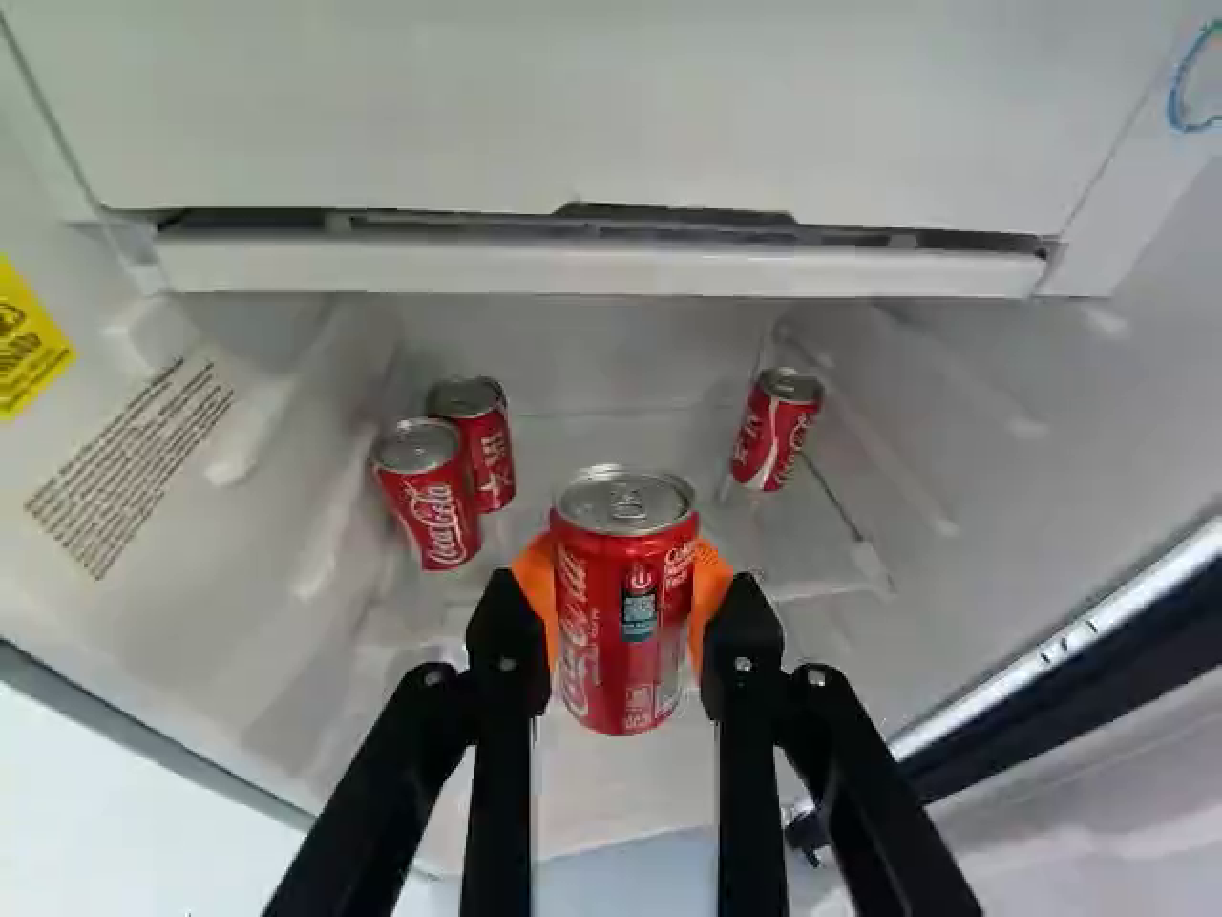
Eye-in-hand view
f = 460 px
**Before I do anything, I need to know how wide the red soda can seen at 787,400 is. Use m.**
0.056 metres, roughly.

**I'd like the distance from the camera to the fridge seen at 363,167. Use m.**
Somewhere near 0.126 metres.

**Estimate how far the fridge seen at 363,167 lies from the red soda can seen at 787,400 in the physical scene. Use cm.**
The distance is about 33.3 centimetres.

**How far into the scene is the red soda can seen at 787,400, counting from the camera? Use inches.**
It's 15.2 inches away.

